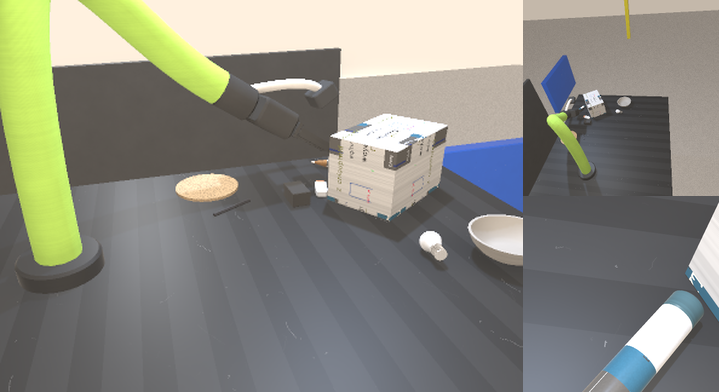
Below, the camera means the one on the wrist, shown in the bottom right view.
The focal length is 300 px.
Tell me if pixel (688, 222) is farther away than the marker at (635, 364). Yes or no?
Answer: yes
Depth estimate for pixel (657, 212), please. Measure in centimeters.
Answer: I'd estimate 16.0 cm.
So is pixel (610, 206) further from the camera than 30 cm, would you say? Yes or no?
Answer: no
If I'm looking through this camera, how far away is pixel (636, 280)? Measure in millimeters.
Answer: It's roughly 137 mm from the lens.
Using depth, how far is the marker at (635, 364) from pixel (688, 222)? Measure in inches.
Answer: Around 3.6 in, point to point.
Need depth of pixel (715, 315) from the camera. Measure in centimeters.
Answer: I'd estimate 12.9 cm.
